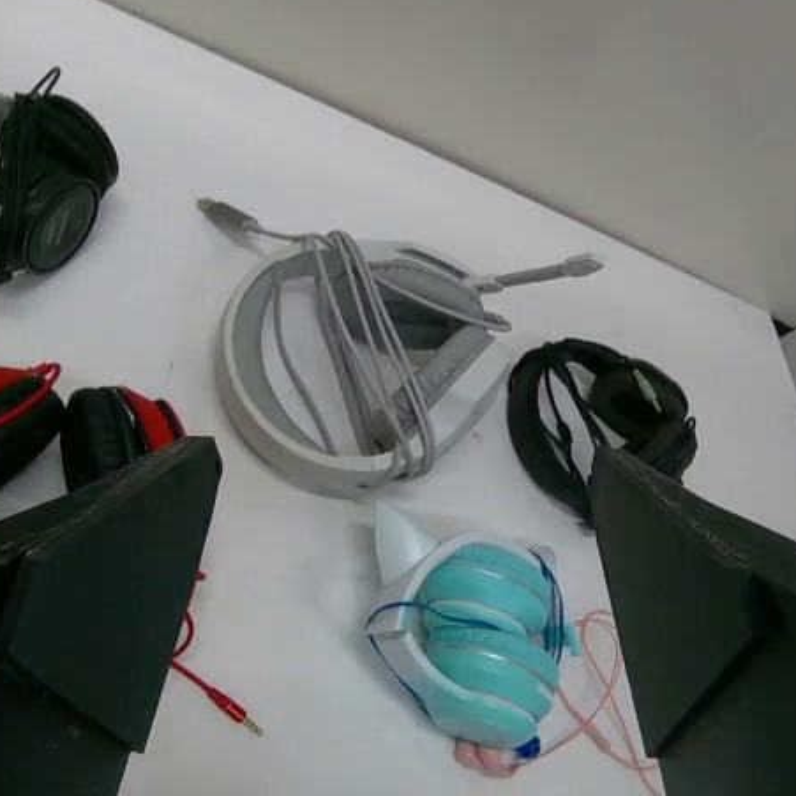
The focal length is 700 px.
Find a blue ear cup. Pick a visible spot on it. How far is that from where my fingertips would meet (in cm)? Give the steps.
Where the fingertips would meet: pixel (398, 456), depth ~ 14.9 cm
Blue ear cup: pixel (510, 676), depth ~ 39.7 cm
Ahead = object depth - fingertip depth = 39.7 - 14.9 = 24.8 cm
Right of the fingertips ~ 5.4 cm
Down from the fingertips ~ 15.5 cm
Total distance = sqrt(ahead**2 + right**2 + down**2) = sqrt(24.8**2 + 5.4**2 + 15.5**2) = 29.7 cm
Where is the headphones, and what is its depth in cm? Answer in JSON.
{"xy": [636, 399], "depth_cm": 63.6}
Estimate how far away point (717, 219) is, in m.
0.809
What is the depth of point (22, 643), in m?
0.081
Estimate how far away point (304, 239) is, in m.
0.483
